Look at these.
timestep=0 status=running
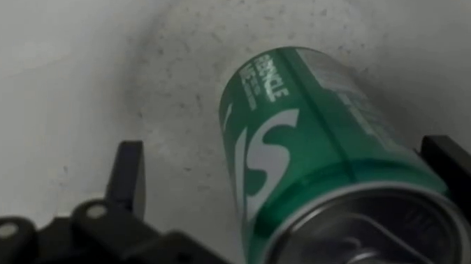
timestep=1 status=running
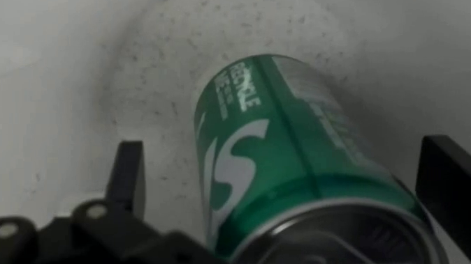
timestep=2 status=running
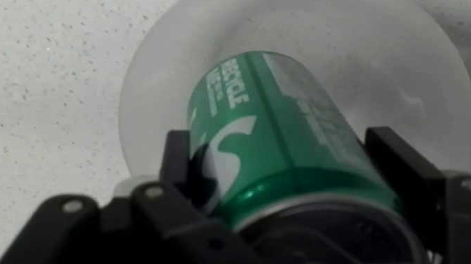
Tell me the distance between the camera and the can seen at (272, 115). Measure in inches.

5.8 in

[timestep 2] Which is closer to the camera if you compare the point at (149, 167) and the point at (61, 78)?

The point at (149, 167)

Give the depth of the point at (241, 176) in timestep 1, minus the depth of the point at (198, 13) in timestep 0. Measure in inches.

-2.8 in

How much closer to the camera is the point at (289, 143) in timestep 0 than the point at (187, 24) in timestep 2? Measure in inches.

6.0 in

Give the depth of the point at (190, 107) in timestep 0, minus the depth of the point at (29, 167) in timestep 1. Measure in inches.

1.1 in

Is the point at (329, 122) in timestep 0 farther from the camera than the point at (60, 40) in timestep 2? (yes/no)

No

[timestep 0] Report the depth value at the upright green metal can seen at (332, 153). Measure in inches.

5.2 in

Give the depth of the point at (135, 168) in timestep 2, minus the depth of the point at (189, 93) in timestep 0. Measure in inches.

3.8 in

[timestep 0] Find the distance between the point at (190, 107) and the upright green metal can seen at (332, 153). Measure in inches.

3.9 in

